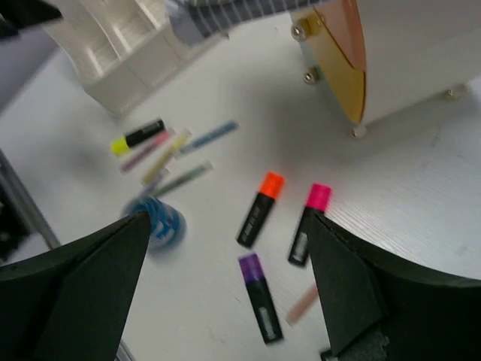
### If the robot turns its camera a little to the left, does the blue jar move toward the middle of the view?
yes

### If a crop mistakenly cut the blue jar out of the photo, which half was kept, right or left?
right

